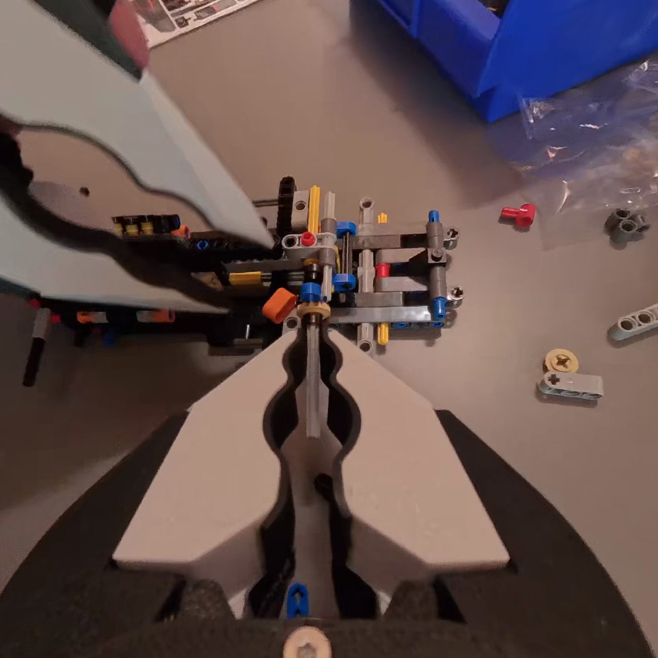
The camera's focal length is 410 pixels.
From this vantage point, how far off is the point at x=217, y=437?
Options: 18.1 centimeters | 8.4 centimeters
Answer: 8.4 centimeters
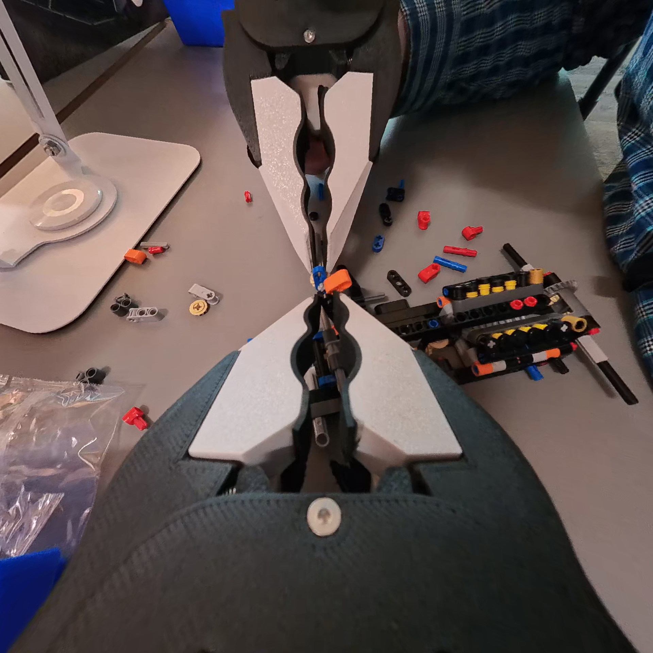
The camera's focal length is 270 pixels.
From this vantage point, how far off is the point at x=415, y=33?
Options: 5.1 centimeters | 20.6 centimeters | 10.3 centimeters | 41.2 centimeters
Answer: 20.6 centimeters
